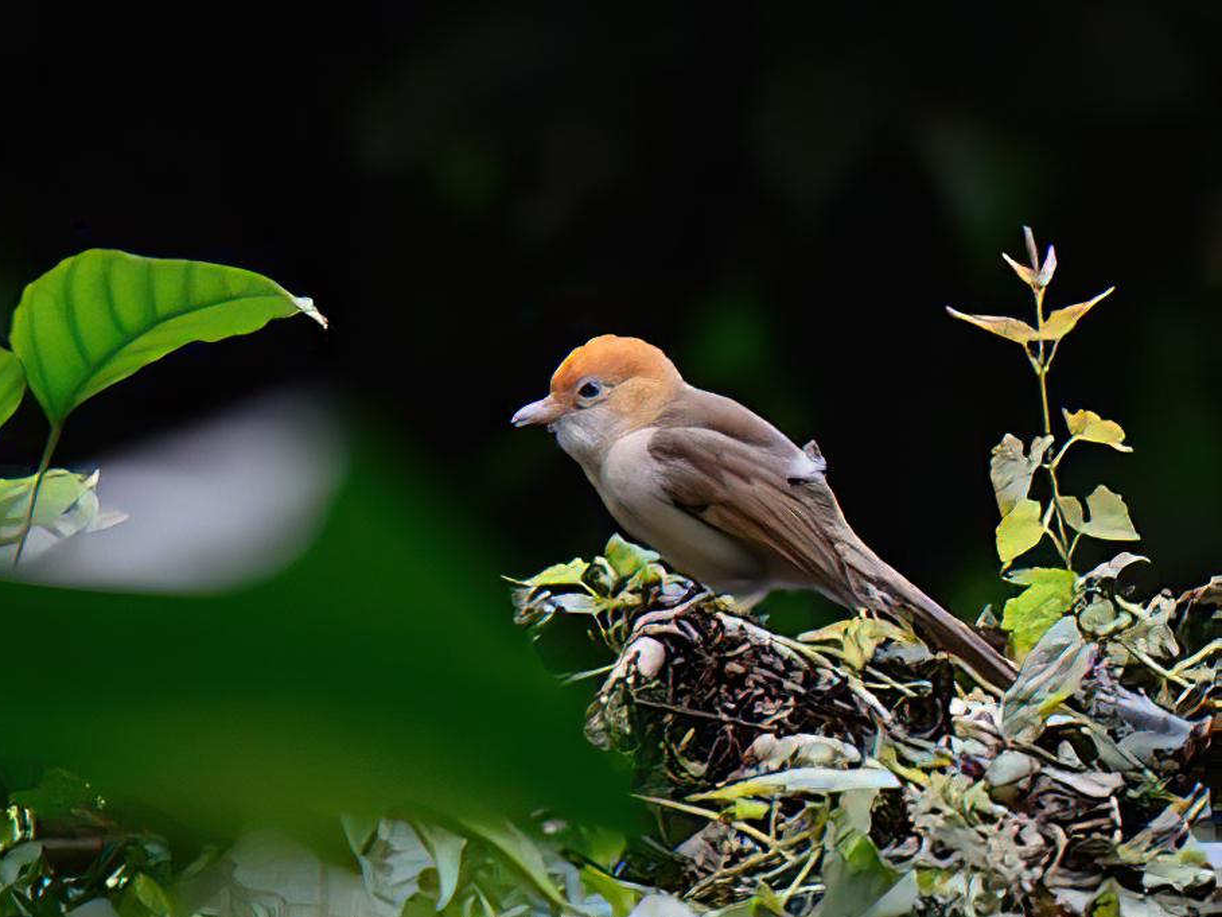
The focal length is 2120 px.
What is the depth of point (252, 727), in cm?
22.5
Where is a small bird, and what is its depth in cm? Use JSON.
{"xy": [726, 493], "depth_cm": 69.2}
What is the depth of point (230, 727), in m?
0.225
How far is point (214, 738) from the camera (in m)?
0.225
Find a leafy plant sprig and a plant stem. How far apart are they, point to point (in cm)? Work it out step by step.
Leafy plant sprig: pixel (1038, 458), depth ≈ 53.6 cm
Plant stem: pixel (1045, 411), depth ≈ 53.8 cm
Offset in the image plane ≈ 1.2 cm
Depth offset = 53.8 - 53.6 = 0.2 cm
Total distance = sqrt(offset in the image plane^2 + depth offset^2) = sqrt(1.2^2 + 0.2^2) = 1.2 cm
